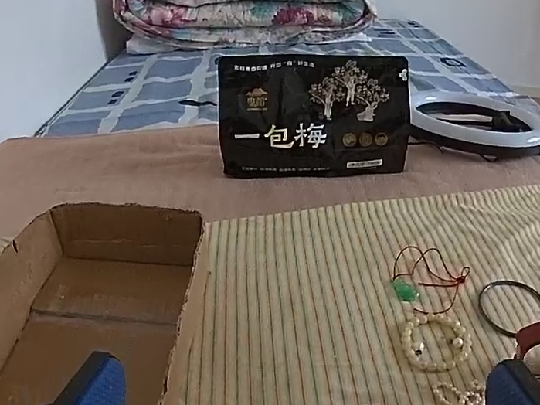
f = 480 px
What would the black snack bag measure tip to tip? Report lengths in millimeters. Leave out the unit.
233
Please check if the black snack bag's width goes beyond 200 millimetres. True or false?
False.
